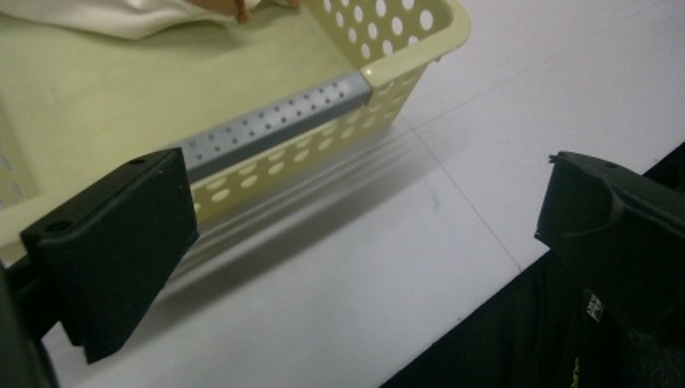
Question: Say which is nearer to the lens: pixel (393, 231) or pixel (522, 63). Tell me briefly.
Answer: Pixel (393, 231) is nearer the lens.

Question: distance from camera to pixel (25, 18)? Tell me briefly.
Answer: About 20.6 centimeters.

Question: What distance separates the cloth located at (121, 16) from pixel (582, 125)? Tell me briefly.
Answer: approx 31.4 centimeters

Question: From where the camera sits, does pixel (582, 125) lie nearer than the cloth located at (121, 16)? Yes or no?
Answer: No.

Question: depth of pixel (257, 175)
Tell me briefly.
Answer: I'd say 17.0 centimeters.

Question: Between pixel (25, 18) and pixel (88, 367), how far is it? Tell me briefly.
Answer: Estimated: 20.3 centimeters.

Question: How much farther off is pixel (482, 80) than pixel (88, 367)? Tell me briefly.
Answer: Just about 9.8 centimeters.

